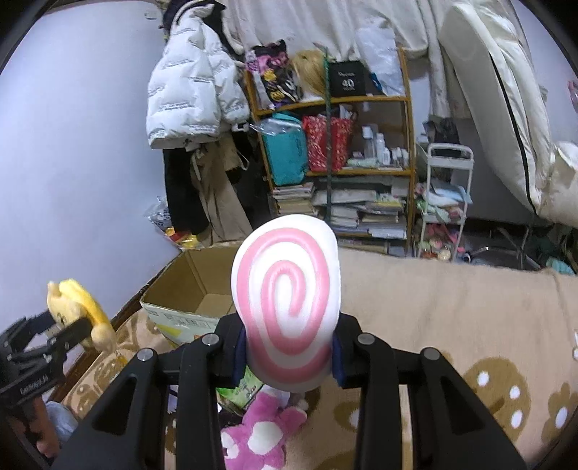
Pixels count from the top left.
Between the beige patterned rug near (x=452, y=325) and the box, the one that comes first in depth is the beige patterned rug.
The true width of the pink swirl is 2 in.
From the look of it, the pink swirl is 3 in from the camera.
